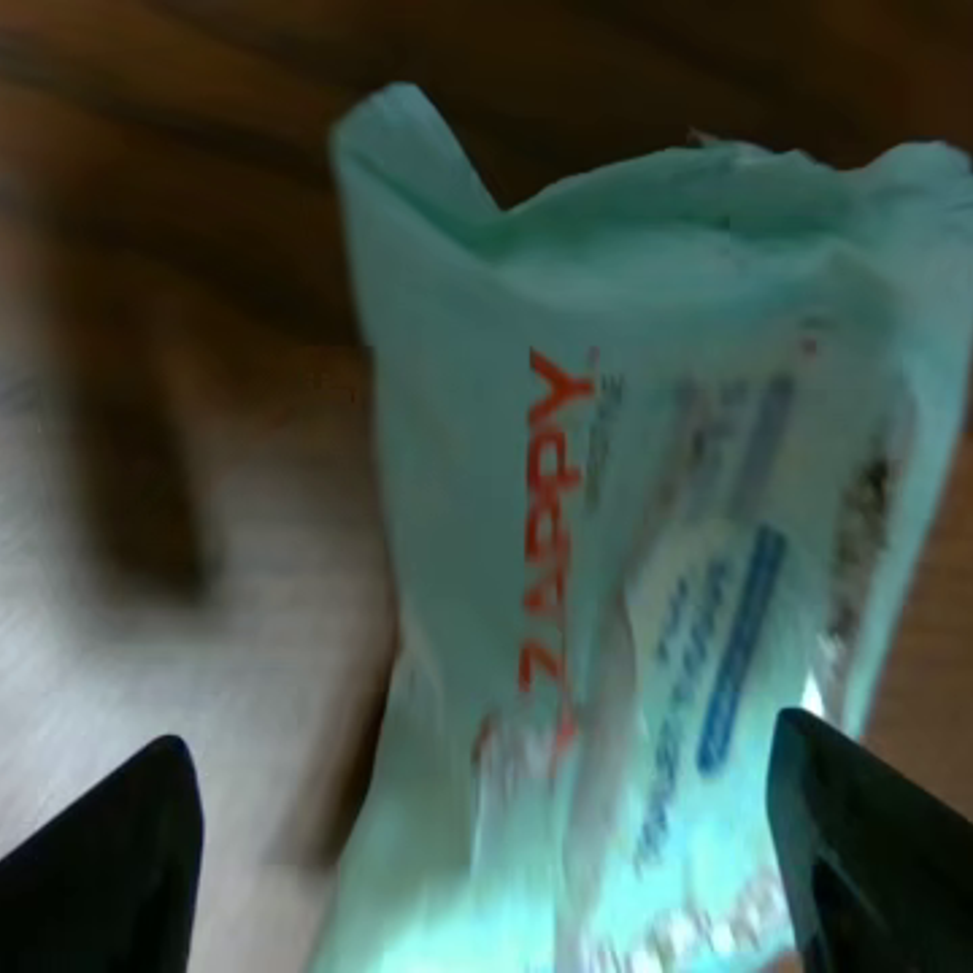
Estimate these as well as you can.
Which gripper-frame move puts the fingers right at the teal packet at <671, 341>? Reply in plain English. I'd say 25 millimetres right, 43 millimetres up and 30 millimetres forward.
